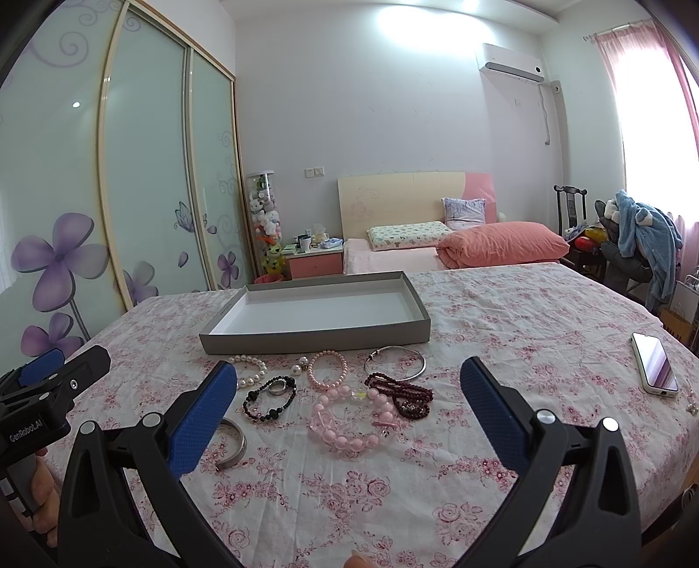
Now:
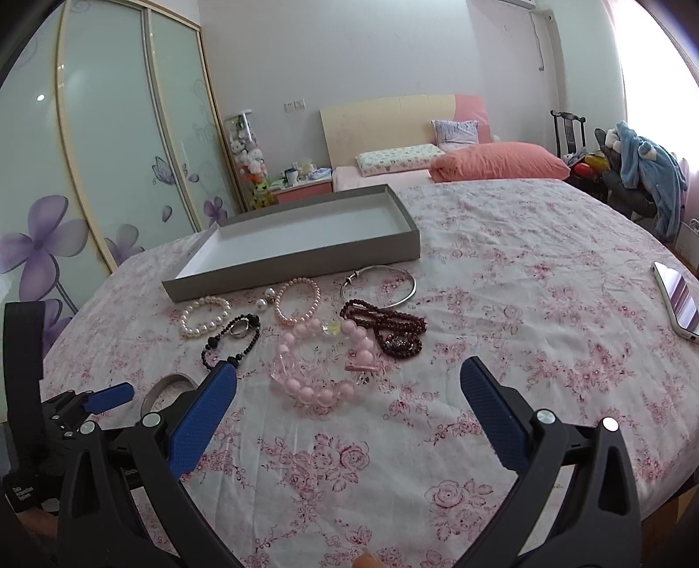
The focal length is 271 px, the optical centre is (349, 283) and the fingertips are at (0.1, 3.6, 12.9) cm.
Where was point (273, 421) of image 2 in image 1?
[312, 461]
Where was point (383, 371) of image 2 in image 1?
[399, 427]
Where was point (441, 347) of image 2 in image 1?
[444, 412]
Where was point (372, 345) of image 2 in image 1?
[392, 408]
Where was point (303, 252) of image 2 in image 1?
[332, 330]
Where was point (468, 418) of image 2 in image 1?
[464, 461]
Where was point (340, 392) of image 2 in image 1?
[368, 441]
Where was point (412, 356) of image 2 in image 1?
[422, 418]
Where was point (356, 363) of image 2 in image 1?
[380, 420]
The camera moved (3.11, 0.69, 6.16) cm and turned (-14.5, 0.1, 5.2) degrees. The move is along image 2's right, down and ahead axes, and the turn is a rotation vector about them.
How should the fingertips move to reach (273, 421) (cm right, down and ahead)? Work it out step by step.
Same point in image 1: (312, 461)
Lens distortion: too large to triangulate
Depth by eye ≈ 16.0 cm
Right of the camera ≈ -5.1 cm
Down from the camera ≈ 9.3 cm
From the fingertips = (right, down, depth) - fingertips = (-5.1, 9.3, 16.0) - (0.1, 3.6, 12.9) = (-5.2, 5.7, 3.1) cm
Would the fingertips close on that exact spot? no
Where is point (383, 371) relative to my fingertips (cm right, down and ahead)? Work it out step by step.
Same point in image 1: (399, 427)
Lens distortion: too large to triangulate
Depth by eye ≈ 18.2 cm
Right of the camera ≈ 2.4 cm
Down from the camera ≈ 6.1 cm
From the fingertips = (right, down, depth) - fingertips = (2.4, 6.1, 18.2) - (0.1, 3.6, 12.9) = (2.3, 2.5, 5.3) cm
Would the fingertips close on that exact spot? no
